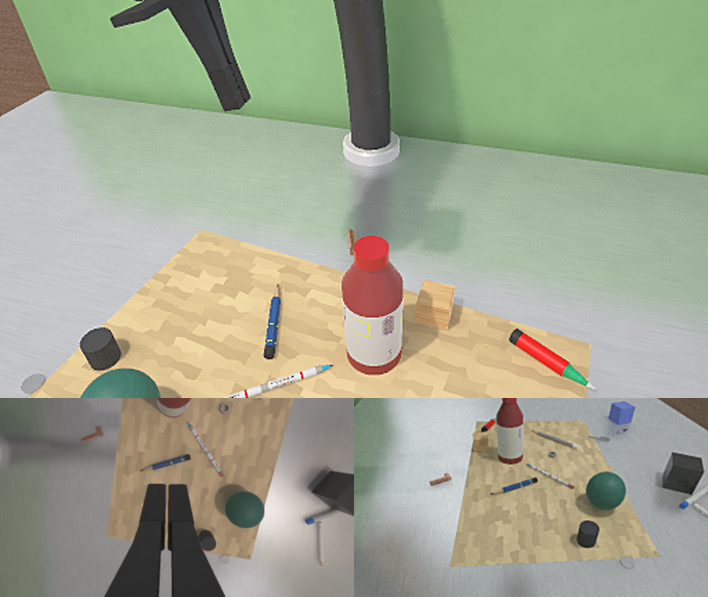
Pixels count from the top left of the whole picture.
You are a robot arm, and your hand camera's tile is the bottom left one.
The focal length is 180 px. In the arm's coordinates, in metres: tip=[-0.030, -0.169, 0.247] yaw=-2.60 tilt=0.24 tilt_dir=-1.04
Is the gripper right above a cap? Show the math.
Cap: at (207, 540)
Spot straight below the gripper: (167, 459)
Error right in the image ≈ 0.077 m
Error up in the image ≈ -0.151 m
Image right, in the arm's axes = (cos(yaw), sin(yaw)) = (cos(-2.60), sin(-2.60)) = (-0.857, -0.516)
Image up, in the arm's axes = (-sin(yaw), cos(yaw)) = (0.516, -0.857)
Move = error right · image right + error up · image up = 0.077 · (-0.857, -0.516) + (-0.151) · (0.516, -0.857) = (-0.144, 0.090) m
Goal = tip + move = (-0.030, -0.169) + (-0.144, 0.090) = (-0.174, -0.079) m
Distance to move = √((-0.144)² + 0.090²) = 0.170 m
Lined up (within 0.02 m)? 0.170 ≥ 0.02, so no
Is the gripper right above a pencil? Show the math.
Pencil: at (168, 462)
Spot straight below the gripper: (167, 459)
Error right in the image ≈ 0.001 m
Error up in the image ≈ -0.006 m
Image right, in the arm's axes = (cos(yaw), sin(yaw)) = (cos(-2.60), sin(-2.60)) = (-0.857, -0.516)
Image up, in the arm's axes = (-sin(yaw), cos(yaw)) = (0.516, -0.857)
Move = error right · image right + error up · image up = 0.001 · (-0.857, -0.516) + (-0.006) · (0.516, -0.857) = (-0.004, 0.005) m
Goal = tip + move = (-0.030, -0.169) + (-0.004, 0.005) = (-0.034, -0.164) m
Distance to move = √((-0.004)² + 0.005²) = 0.006 m
Lined up (within 0.02 m)? 0.006 < 0.02, so yes
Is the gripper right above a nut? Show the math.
Nut: at (221, 408)
Spot straight below the gripper: (167, 459)
Error right in the image ≈ 0.096 m
Error up in the image ≈ 0.092 m
Image right, in the arm's axes = (cos(yaw), sin(yaw)) = (cos(-2.60), sin(-2.60)) = (-0.857, -0.516)
Image up, in the arm's axes = (-sin(yaw), cos(yaw)) = (0.516, -0.857)
Move = error right · image right + error up · image up = 0.096 · (-0.857, -0.516) + 0.092 · (0.516, -0.857) = (-0.035, -0.128) m
Goal = tip + move = (-0.030, -0.169) + (-0.035, -0.128) = (-0.065, -0.297) m
Distance to move = √((-0.035)² + (-0.128)²) = 0.133 m
Lined up (within 0.02 m)? 0.133 ≥ 0.02, so no
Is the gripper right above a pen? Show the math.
Pen: at (205, 450)
Spot straight below the gripper: (167, 459)
Error right in the image ≈ 0.070 m
Error up in the image ≈ 0.017 m
Image right, in the arm's axes = (cos(yaw), sin(yaw)) = (cos(-2.60), sin(-2.60)) = (-0.857, -0.516)
Image up, in the arm's axes = (-sin(yaw), cos(yaw)) = (0.516, -0.857)
Move = error right · image right + error up · image up = 0.070 · (-0.857, -0.516) + 0.017 · (0.516, -0.857) = (-0.051, -0.051) m
Goal = tip + move = (-0.030, -0.169) + (-0.051, -0.051) = (-0.081, -0.220) m
Distance to move = √((-0.051)² + (-0.051)²) = 0.072 m
Lined up (within 0.02 m)? 0.072 ≥ 0.02, so no
